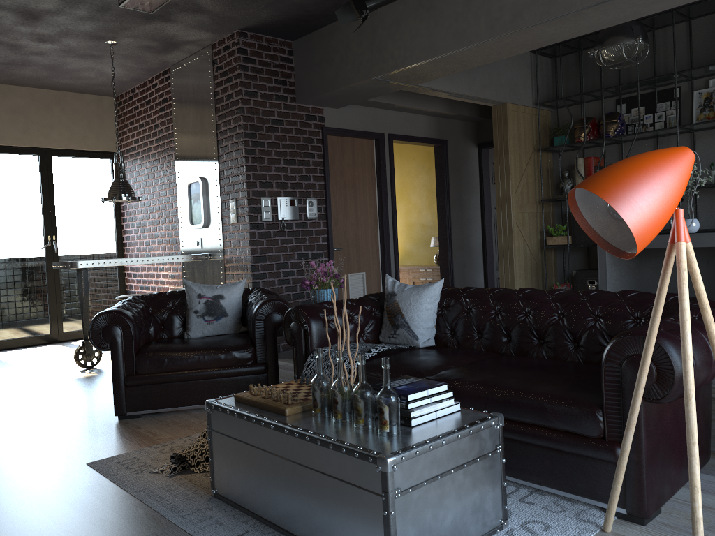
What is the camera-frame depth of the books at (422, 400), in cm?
259.0
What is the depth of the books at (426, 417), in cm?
259.1
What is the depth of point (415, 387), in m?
2.57
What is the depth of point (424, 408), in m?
2.57
